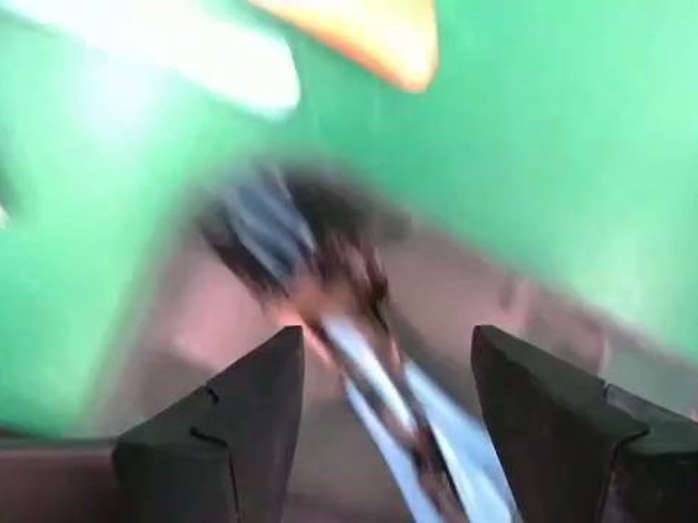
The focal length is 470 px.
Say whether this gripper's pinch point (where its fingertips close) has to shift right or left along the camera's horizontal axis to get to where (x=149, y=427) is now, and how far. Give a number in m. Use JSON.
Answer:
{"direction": "left", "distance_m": 0.036}

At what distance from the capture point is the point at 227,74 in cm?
13.9

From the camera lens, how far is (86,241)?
0.149m

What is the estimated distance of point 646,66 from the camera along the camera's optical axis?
172mm

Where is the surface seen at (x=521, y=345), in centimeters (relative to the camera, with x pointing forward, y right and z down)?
(9.4, 3.4, 1.7)

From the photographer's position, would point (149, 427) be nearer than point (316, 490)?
Yes

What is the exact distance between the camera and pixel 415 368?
18.3cm

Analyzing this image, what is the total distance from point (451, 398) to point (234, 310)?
9.3cm

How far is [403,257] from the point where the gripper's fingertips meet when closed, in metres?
0.066

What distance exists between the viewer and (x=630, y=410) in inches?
2.59

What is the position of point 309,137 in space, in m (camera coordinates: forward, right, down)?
(0.154, -0.013, -0.040)

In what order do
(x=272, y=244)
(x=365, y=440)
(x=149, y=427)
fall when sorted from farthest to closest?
1. (x=365, y=440)
2. (x=272, y=244)
3. (x=149, y=427)

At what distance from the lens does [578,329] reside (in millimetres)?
196

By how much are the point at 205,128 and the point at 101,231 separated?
1.85 inches

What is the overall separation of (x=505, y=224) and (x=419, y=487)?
113 millimetres

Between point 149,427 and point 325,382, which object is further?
point 325,382

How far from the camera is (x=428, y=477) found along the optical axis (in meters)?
0.192

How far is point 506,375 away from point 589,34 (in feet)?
0.455

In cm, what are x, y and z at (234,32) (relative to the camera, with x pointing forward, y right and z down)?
(13.7, -3.3, -6.7)

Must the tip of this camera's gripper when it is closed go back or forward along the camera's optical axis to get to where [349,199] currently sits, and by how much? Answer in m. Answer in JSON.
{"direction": "forward", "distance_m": 0.052}

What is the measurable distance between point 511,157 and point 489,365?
10.2 cm

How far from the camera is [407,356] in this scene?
0.181 metres

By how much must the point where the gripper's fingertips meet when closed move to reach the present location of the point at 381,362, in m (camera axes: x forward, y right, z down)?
(0.069, 0.003, 0.018)

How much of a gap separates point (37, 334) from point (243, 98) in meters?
0.104

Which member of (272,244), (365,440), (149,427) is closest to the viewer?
(149,427)

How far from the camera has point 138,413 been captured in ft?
0.549
